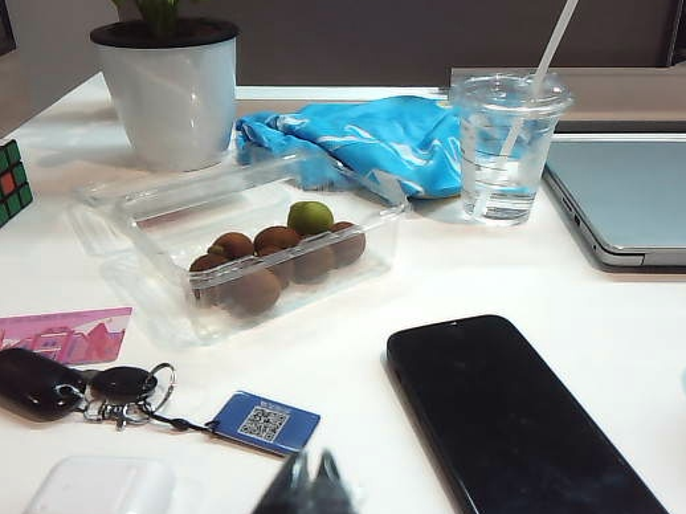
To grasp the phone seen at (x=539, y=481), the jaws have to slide right.
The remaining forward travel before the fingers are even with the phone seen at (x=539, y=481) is 12 cm.
